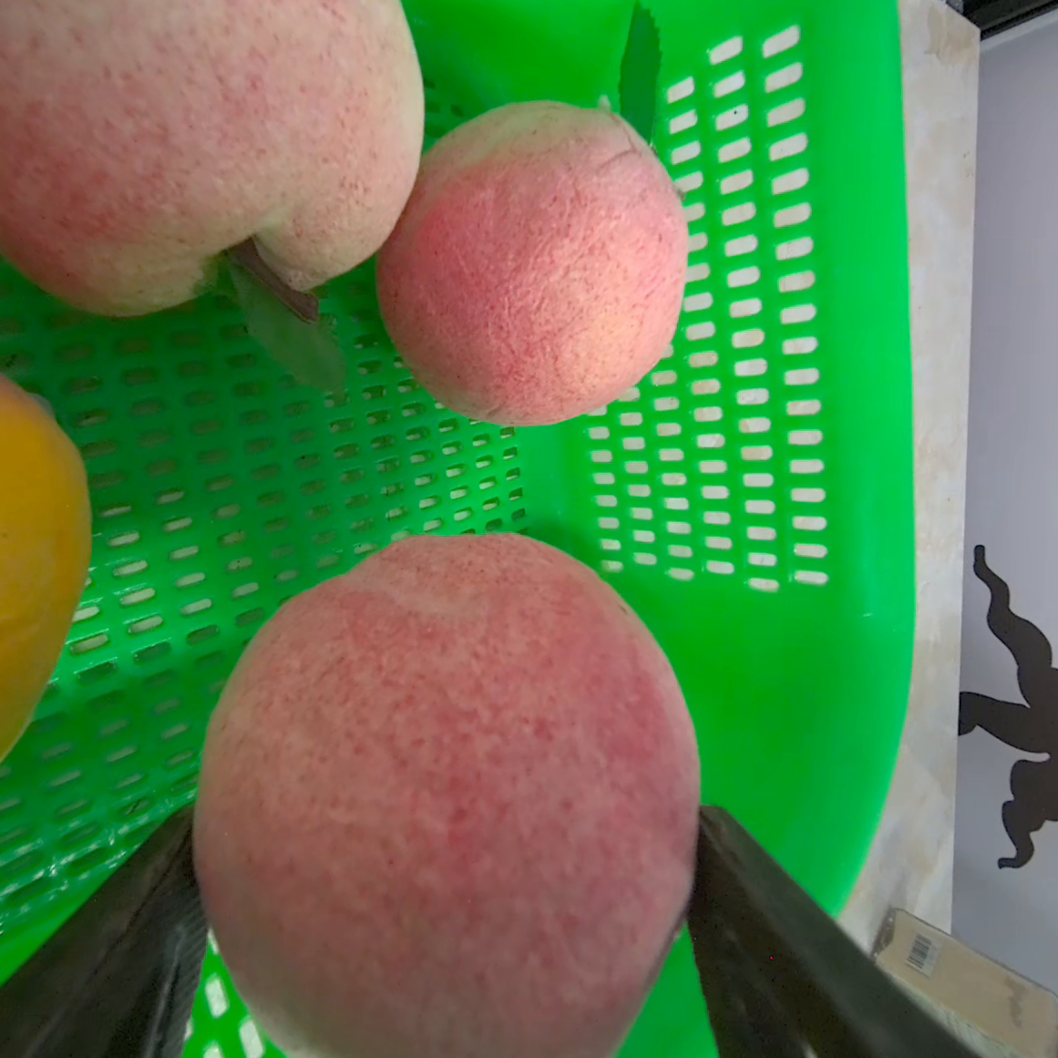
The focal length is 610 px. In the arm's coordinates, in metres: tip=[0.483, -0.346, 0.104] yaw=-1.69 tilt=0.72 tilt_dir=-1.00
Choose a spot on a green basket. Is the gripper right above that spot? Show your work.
Green basket: pixel (727, 493)
Spot straight below the gripper: (440, 848)
Gap right in the picture ≈ 0.121 m
Gap up in the picture ≈ 0.049 m
Picture right, in the arm's axes = (cos(yaw), sin(yaw)) = (cos(-1.69), sin(-1.69)) = (-0.119, -0.993)
Picture up, in the arm's axes = (-sin(yaw), cos(yaw)) = (0.993, -0.119)
Move = gap right × picture right + gap up × picture up = 0.121 × (-0.119, -0.993) + 0.049 × (0.993, -0.119) = (0.034, -0.126) m
Goal = tip + move = (0.483, -0.346) + (0.034, -0.126) = (0.517, -0.472) m
Length of the move = √(0.034² + (-0.126)²) = 0.131 m
Lined up (within 0.02 m)? 0.131 ≥ 0.02, so no
